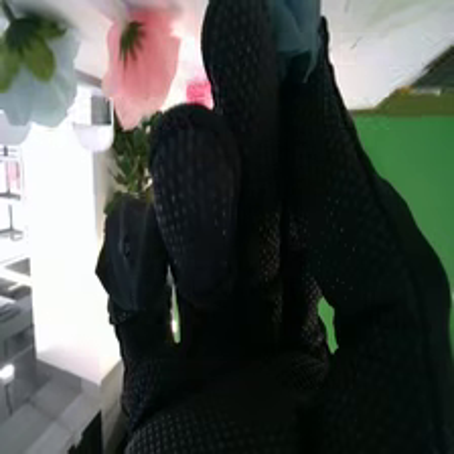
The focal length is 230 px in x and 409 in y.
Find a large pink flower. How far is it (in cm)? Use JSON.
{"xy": [144, 53], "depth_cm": 12.3}
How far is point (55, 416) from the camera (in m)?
2.649
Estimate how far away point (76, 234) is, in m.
2.726
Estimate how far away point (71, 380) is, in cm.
297.4
